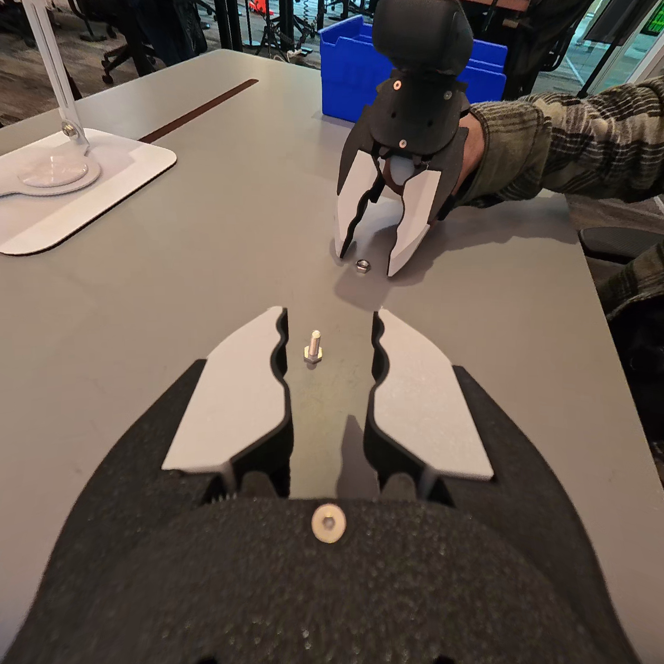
As seen in the photo, which lies farther from the camera: the spot at <16, 60> or the spot at <625, 415>? Reply in plain English.

the spot at <16, 60>

Is it the spot at <513, 326> or the spot at <649, 565> that's farther from the camera? Reply in plain English.

The spot at <513, 326>, by depth.

How far from the spot at <634, 482> is the spot at <513, 326>? Reply in plain English.

13.2 centimetres or so.

What is the Euclidean distance between the spot at <625, 415> and the spot at <16, 60>? Reply in plain English.

About 436.3 centimetres apart.

Please determine how far apart the spot at <6, 79> and the spot at <649, 565> are. Reply in plain English.

~395.7 centimetres

